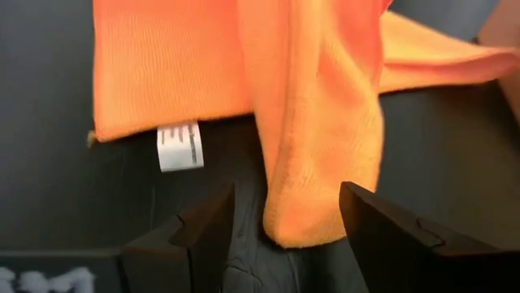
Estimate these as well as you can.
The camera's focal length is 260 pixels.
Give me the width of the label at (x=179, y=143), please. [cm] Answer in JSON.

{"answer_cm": 2.1}

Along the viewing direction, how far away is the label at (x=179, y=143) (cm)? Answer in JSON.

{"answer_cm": 13.3}

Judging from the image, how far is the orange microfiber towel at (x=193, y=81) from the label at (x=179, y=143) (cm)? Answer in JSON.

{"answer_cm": 4.1}

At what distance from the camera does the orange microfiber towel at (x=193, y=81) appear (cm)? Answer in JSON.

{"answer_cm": 15.3}

